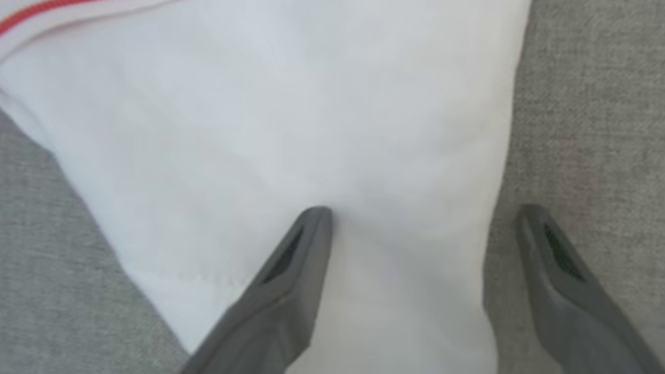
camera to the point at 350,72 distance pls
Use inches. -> Approximately 3.8 inches
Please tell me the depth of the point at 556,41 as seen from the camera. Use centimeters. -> Approximately 8.9 centimeters
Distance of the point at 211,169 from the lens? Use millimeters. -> Approximately 110 millimeters
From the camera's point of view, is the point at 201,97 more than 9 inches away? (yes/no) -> No
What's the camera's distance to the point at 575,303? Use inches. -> Approximately 2.7 inches
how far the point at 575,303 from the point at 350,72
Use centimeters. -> Approximately 6.1 centimeters
